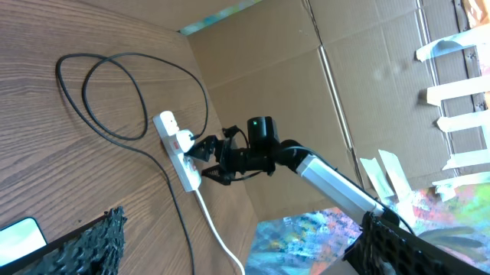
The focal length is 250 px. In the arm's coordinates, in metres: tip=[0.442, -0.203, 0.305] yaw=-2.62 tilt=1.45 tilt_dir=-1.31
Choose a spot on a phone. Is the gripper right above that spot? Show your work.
Phone: at (23, 240)
Where the gripper would land: left of the picture
Offset right in the picture: about 0.063 m
Offset up in the picture: about 0.080 m
Picture right, in the arm's axes = (cos(yaw), sin(yaw)) = (cos(-2.62), sin(-2.62)) = (-0.867, -0.498)
Picture up, in the arm's axes = (-sin(yaw), cos(yaw)) = (0.498, -0.867)
Move = offset right * picture right + offset up * picture up = 0.063 * (-0.867, -0.498) + 0.080 * (0.498, -0.867) = (-0.015, -0.101) m
Target = tip + move = (0.442, -0.203) + (-0.015, -0.101) = (0.427, -0.304) m
Distance to move = sqrt((-0.015)^2 + (-0.101)^2) = 0.102 m
Lined up (within 0.02 m)? 0.102 >= 0.02, so no
